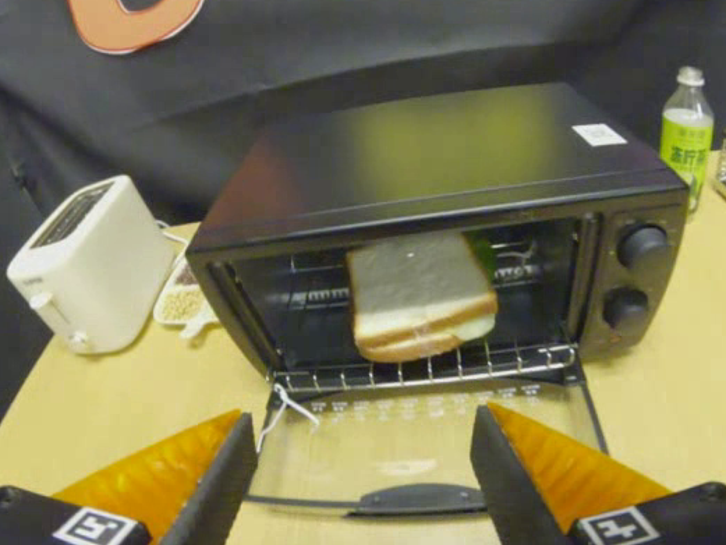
Q: How far is the oven at (438, 220) from where the picture was taken?
A: 247 mm
Q: How far into the scene is the point at (457, 165), counting from the camera?
A: 280 mm
Q: How long would a straight line from the oven at (438, 220) to the point at (91, 469) be?
A: 422 mm
Q: How far is the point at (659, 287) from where the picture was taken?
A: 272 mm
Q: Which has the larger distance to the camera, the point at (91, 469) or the point at (645, 156)?
A: the point at (91, 469)
Q: Between the point at (32, 212) and the point at (319, 428), what's closest to the camera?
A: the point at (319, 428)
